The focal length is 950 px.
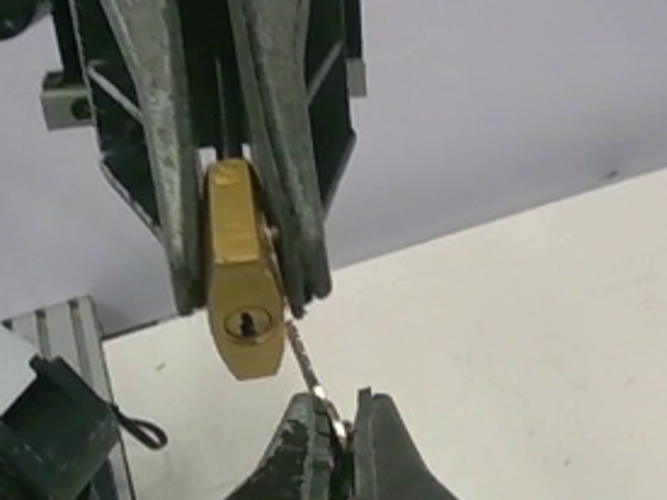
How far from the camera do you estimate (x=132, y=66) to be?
0.17 meters

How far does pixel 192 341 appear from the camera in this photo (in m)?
0.77

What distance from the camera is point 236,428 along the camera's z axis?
67.8 centimetres

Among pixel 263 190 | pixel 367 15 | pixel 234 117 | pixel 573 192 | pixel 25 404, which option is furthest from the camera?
pixel 573 192

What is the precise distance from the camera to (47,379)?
52.5cm

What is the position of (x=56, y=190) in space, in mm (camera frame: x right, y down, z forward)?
(-231, -49, 800)

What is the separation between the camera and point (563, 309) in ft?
2.42

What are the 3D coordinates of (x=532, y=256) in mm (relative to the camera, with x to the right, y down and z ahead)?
(170, 6, 805)

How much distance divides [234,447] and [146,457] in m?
0.06

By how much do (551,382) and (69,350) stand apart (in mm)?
394

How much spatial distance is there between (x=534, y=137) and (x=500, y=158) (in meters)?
0.04

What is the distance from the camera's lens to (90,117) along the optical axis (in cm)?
23.5

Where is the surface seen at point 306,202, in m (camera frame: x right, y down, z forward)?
(-0.005, -0.008, 0.165)

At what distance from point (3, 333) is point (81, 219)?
0.31 metres

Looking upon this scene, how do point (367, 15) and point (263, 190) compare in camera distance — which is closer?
point (263, 190)

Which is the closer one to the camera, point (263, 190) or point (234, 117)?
point (263, 190)

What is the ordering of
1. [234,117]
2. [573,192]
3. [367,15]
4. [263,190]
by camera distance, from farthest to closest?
[573,192]
[367,15]
[234,117]
[263,190]

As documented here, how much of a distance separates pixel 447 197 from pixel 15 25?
64.7 centimetres

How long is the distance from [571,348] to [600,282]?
88 mm

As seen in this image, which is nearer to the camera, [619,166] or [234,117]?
[234,117]

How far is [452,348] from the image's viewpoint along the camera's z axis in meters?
0.72

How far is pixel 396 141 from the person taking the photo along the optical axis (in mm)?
881

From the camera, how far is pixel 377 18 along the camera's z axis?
2.669 ft
